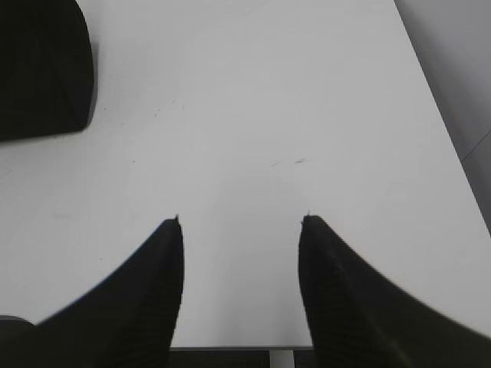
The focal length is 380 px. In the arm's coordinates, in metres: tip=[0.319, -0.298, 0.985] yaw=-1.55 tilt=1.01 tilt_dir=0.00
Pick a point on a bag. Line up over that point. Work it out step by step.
Bag: at (41, 70)
Where the gripper would land: (229, 356)
Error right in the image ≈ -0.172 m
Error up in the image ≈ 0.224 m
Image right, in the arm's axes = (cos(yaw), sin(yaw)) = (cos(-1.55), sin(-1.55)) = (0.021, -1.000)
Image up, in the arm's axes = (-sin(yaw), cos(yaw)) = (1.000, 0.021)
Move = error right × image right + error up × image up = -0.172 × (0.021, -1.000) + 0.224 × (1.000, 0.021) = (0.220, 0.177) m
Goal = tip + move = (0.319, -0.298) + (0.220, 0.177) = (0.539, -0.121) m
Length of the move = √(0.220² + 0.177²) = 0.282 m
Already lined up (within 0.02 m)? 0.282 ≥ 0.02, so no
